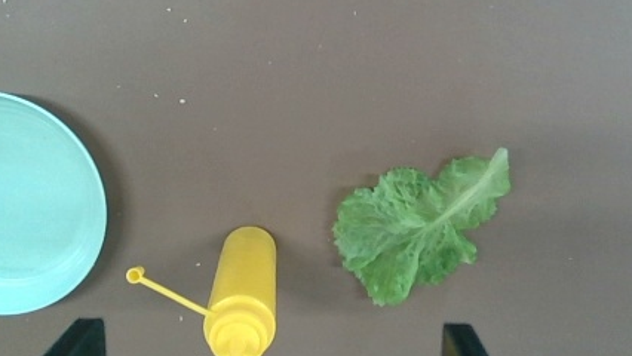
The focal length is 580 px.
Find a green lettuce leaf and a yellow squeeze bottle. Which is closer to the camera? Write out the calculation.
Green lettuce leaf: at (396, 229), depth ≈ 49.5 cm
Yellow squeeze bottle: at (239, 313), depth ≈ 36.9 cm
Comparison: 36.9 < 49.5
Answer: yellow squeeze bottle
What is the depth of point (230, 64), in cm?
48.6
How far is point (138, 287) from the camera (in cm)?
52.3
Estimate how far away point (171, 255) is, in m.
0.517
